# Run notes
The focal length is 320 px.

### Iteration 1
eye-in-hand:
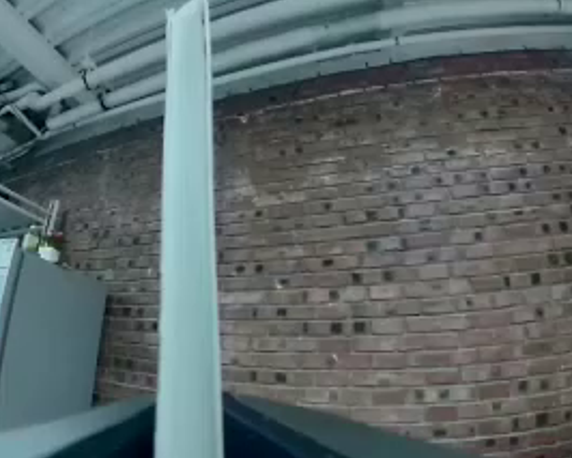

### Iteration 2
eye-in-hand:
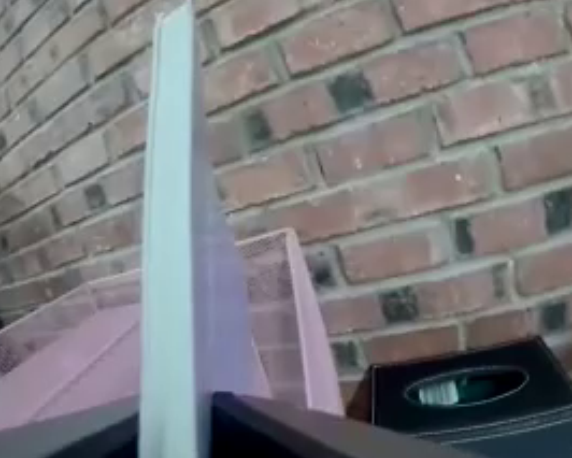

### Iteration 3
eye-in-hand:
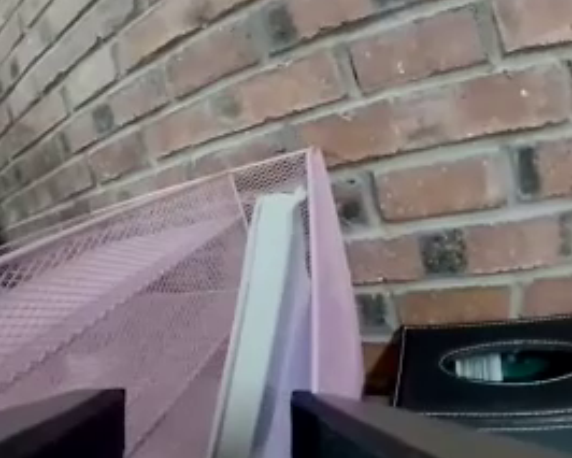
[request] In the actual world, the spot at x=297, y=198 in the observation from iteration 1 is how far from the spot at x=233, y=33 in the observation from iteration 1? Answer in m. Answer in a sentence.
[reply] From the spot at x=297, y=198 in the observation from iteration 1 to the spot at x=233, y=33 in the observation from iteration 1 it is 0.79m.
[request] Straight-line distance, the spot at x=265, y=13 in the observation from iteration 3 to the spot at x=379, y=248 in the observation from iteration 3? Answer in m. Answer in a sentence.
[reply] The segment joining the spot at x=265, y=13 in the observation from iteration 3 and the spot at x=379, y=248 in the observation from iteration 3 has a length of 0.24m.
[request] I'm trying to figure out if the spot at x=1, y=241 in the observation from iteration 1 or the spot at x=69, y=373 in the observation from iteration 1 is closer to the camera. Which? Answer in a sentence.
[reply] Of the spot at x=1, y=241 in the observation from iteration 1 and the spot at x=69, y=373 in the observation from iteration 1, nearest the camera position is the spot at x=1, y=241 in the observation from iteration 1.
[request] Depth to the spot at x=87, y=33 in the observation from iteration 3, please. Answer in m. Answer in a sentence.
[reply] From the lens, the spot at x=87, y=33 in the observation from iteration 3 is about 0.34m away.
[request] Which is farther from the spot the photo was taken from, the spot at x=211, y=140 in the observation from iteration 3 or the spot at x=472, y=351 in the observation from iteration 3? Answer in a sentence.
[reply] Measured from the camera, the farther of the spot at x=211, y=140 in the observation from iteration 3 and the spot at x=472, y=351 in the observation from iteration 3 is the spot at x=211, y=140 in the observation from iteration 3.
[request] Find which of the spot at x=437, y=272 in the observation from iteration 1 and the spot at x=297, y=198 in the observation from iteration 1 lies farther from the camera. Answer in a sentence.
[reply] Between the spot at x=437, y=272 in the observation from iteration 1 and the spot at x=297, y=198 in the observation from iteration 1, the object deeper in the scene is the spot at x=297, y=198 in the observation from iteration 1.
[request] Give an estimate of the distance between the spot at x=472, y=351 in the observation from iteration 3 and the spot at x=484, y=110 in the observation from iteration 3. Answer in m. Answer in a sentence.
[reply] Measured in 3D, the distance from the spot at x=472, y=351 in the observation from iteration 3 to the spot at x=484, y=110 in the observation from iteration 3 is 0.20m.
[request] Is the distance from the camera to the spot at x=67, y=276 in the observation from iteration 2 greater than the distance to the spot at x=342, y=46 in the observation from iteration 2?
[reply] yes
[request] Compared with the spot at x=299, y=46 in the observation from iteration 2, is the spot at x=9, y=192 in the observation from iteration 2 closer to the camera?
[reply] no
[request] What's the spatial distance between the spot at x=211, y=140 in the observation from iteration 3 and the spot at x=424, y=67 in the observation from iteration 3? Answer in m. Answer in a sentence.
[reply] The spot at x=211, y=140 in the observation from iteration 3 and the spot at x=424, y=67 in the observation from iteration 3 sit about 0.21m from each other.
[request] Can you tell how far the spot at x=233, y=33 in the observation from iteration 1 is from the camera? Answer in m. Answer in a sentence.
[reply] The camera sees the spot at x=233, y=33 in the observation from iteration 1 at a depth of 1.31m.
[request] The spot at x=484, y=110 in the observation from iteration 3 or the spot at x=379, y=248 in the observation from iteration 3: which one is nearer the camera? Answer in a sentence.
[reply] Between the spot at x=484, y=110 in the observation from iteration 3 and the spot at x=379, y=248 in the observation from iteration 3, the lens is nearest to the spot at x=484, y=110 in the observation from iteration 3.
